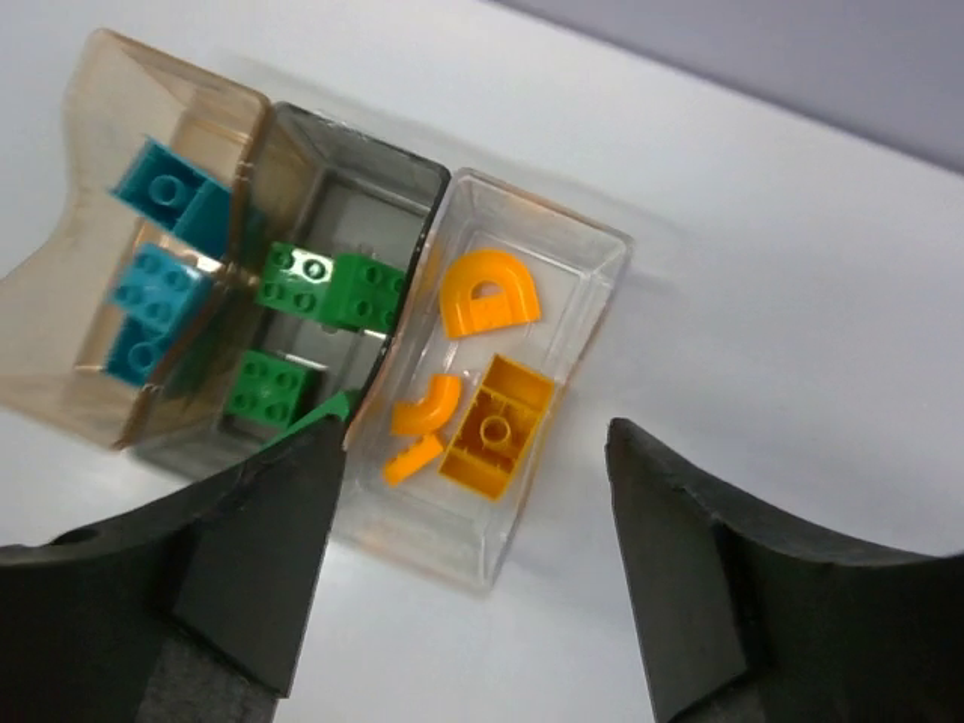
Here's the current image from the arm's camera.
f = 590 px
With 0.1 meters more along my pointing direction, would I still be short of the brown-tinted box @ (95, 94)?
yes
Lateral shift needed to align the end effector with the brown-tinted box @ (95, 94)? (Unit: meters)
0.17 meters to the left
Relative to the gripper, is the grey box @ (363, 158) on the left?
yes
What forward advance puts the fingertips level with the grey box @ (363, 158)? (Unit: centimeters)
16 centimeters
